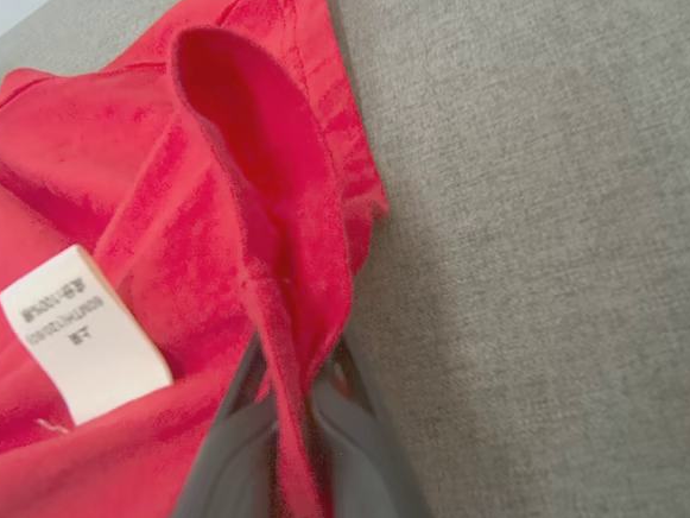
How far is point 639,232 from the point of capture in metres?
0.115

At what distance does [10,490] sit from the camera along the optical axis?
0.134m

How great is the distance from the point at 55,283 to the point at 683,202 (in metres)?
0.130

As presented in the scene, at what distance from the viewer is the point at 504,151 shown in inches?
5.48

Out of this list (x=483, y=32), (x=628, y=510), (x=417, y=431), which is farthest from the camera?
(x=483, y=32)

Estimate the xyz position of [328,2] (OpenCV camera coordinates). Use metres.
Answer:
(-0.006, -0.088, 0.208)

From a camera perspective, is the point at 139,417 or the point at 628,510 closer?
the point at 628,510

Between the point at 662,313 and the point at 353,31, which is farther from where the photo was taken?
the point at 353,31

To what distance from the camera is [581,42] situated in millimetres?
144

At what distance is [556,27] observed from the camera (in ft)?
0.494

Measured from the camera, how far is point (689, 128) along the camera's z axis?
12.0 centimetres

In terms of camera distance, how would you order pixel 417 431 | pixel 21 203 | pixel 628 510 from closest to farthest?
1. pixel 628 510
2. pixel 417 431
3. pixel 21 203

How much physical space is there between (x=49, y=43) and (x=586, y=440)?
373 mm

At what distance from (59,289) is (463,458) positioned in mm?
93

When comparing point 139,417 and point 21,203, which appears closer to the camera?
point 139,417

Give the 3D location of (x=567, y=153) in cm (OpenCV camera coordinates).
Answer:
(4.8, -2.3, 13.1)

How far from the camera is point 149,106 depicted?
0.677 ft

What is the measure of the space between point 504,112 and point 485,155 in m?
0.012

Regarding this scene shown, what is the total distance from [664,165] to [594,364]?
4.4 cm

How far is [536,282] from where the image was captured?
0.393 feet

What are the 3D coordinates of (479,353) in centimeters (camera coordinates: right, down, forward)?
(2.7, 1.9, 11.8)

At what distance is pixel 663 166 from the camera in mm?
119
